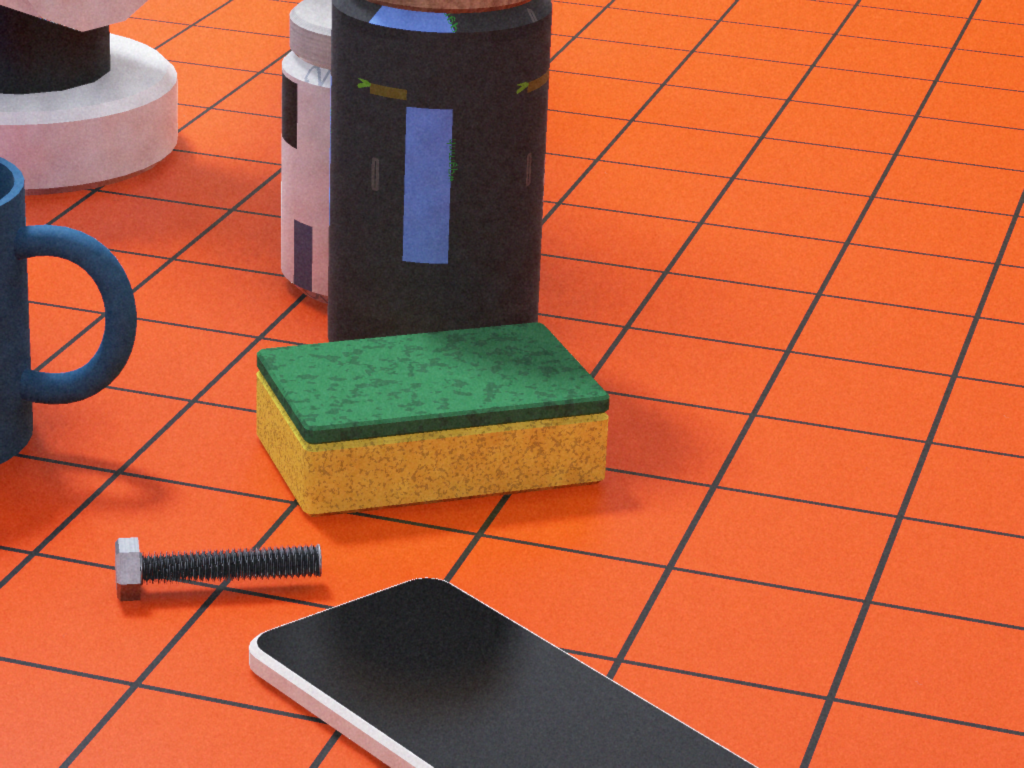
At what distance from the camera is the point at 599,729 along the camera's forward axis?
0.684 metres

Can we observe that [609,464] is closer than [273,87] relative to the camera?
Yes

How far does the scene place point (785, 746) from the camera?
27.39 inches

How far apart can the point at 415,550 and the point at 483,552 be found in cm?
2.0

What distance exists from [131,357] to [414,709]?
0.267 metres

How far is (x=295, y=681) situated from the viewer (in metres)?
0.703

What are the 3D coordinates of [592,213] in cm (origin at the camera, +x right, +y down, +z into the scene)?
(3.3, -6.9, 106.9)

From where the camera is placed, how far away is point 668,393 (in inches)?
35.65

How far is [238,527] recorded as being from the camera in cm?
80.0

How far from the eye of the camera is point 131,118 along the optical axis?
1.071 m

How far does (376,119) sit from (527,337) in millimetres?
87

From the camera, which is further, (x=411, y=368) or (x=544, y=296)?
(x=544, y=296)

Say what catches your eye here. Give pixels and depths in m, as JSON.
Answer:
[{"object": "mug", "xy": [16, 323], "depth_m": 0.826}, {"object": "sponge", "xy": [429, 418], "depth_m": 0.806}]

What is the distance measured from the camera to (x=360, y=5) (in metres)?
0.859

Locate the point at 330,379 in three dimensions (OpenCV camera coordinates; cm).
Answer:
(-5.7, -0.1, 82.8)

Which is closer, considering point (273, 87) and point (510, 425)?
point (510, 425)

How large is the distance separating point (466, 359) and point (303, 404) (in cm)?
6.3

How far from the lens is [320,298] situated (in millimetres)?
965
